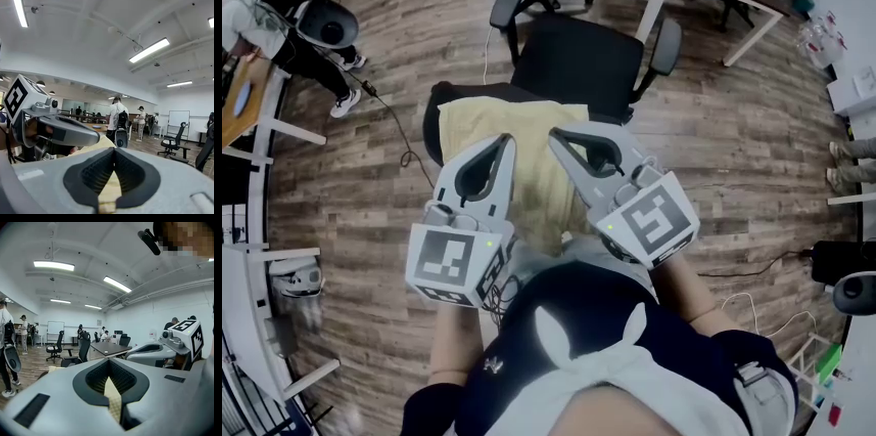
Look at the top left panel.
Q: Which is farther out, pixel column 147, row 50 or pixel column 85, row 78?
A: pixel column 85, row 78
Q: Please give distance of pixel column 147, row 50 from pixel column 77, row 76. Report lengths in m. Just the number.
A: 2.56
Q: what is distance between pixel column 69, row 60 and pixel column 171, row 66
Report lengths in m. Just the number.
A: 4.52
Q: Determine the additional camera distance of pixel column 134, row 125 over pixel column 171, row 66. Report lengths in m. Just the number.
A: 3.40
